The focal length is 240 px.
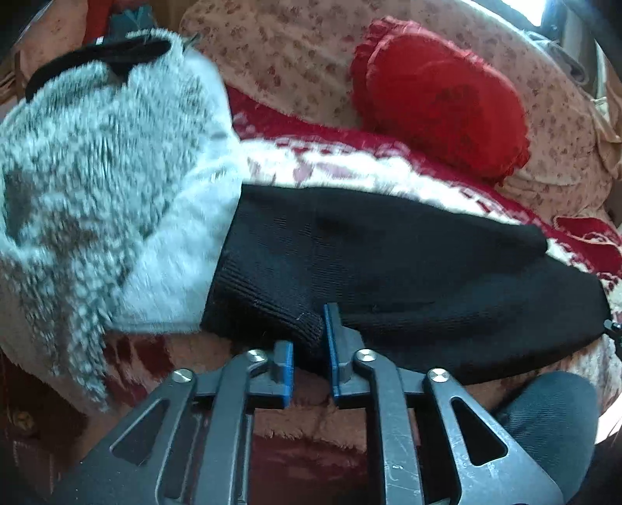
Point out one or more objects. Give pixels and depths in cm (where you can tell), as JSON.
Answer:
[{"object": "black knit pants", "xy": [389, 264], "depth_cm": 15.0}, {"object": "floral pillow", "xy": [292, 58], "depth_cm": 41.4}, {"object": "red round cushion", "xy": [439, 97], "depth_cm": 31.5}, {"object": "fluffy red-and-cream blanket", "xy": [350, 171], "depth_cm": 25.1}, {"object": "grey-and-white furry garment", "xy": [97, 167]}]

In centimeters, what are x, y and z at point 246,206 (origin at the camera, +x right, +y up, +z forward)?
(-4.3, 3.3, 16.0)

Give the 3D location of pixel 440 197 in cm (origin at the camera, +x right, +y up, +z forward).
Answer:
(15.4, 6.7, 24.4)

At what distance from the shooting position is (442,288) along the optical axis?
0.142 meters

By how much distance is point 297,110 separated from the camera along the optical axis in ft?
1.501

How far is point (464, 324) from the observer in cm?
12.5

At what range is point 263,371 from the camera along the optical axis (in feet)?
0.247

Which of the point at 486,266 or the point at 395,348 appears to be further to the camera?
the point at 486,266

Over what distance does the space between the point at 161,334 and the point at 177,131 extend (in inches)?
7.90

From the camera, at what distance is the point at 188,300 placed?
0.133 meters

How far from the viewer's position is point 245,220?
0.505ft

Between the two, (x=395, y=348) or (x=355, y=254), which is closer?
(x=395, y=348)

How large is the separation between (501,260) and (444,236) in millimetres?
64

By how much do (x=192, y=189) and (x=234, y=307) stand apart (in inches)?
4.88

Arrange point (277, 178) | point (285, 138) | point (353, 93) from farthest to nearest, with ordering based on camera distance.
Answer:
point (353, 93) → point (285, 138) → point (277, 178)

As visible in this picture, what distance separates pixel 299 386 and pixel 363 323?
55mm

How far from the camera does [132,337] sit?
0.130m

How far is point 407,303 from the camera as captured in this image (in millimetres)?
136
